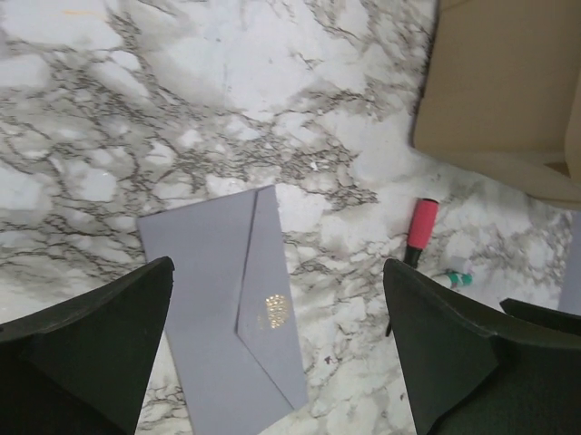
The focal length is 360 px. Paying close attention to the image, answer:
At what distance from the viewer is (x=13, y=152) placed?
0.657 ft

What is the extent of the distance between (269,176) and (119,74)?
0.13m

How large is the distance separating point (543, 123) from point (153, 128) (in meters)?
0.28

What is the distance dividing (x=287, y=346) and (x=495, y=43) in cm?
32.9

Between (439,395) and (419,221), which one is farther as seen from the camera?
(419,221)

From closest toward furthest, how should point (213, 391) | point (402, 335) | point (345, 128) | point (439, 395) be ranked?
point (439, 395), point (402, 335), point (213, 391), point (345, 128)

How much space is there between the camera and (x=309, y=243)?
32.8 centimetres

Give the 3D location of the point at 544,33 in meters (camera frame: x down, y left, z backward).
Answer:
(-0.148, -0.197, -0.277)

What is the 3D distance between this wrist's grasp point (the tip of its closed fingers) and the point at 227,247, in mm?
141

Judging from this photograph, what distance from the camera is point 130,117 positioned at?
0.757 ft

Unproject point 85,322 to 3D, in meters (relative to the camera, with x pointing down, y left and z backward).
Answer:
(0.025, 0.051, -0.086)

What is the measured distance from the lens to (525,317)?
0.36m

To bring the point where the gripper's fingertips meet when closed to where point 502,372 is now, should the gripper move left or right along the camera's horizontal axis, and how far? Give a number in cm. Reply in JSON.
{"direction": "right", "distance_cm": 4.6}

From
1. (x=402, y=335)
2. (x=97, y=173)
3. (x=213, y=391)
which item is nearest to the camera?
(x=402, y=335)

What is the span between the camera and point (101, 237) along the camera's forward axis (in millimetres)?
232

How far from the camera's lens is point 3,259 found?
205 mm

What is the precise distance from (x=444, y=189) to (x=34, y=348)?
438 mm

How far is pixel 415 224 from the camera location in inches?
15.62

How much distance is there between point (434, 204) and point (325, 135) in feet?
0.51

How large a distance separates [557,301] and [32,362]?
0.86 metres

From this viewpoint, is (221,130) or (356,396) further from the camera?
(356,396)

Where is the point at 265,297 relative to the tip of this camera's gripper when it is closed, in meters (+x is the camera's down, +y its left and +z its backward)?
(0.047, 0.018, -0.160)

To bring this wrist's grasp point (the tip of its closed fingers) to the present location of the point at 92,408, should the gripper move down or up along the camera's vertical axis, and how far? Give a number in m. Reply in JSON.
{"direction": "down", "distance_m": 0.029}

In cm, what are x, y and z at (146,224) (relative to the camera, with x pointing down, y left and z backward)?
(0.2, 10.2, -24.5)

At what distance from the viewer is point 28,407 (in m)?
0.07

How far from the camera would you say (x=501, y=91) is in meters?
0.30

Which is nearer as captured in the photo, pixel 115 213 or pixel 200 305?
pixel 115 213
